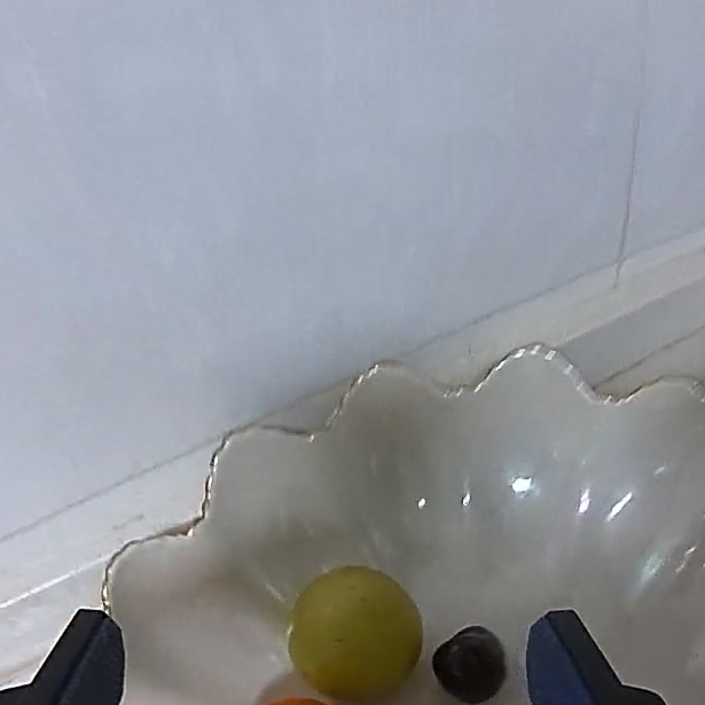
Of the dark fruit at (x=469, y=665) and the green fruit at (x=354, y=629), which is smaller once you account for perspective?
The dark fruit.
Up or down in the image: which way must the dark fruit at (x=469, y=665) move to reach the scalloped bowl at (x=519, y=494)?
Up.
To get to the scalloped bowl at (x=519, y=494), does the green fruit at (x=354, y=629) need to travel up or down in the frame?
Up.
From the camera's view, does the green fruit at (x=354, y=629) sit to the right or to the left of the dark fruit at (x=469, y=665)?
Left.
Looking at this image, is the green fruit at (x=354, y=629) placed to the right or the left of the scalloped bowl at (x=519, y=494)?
Left.
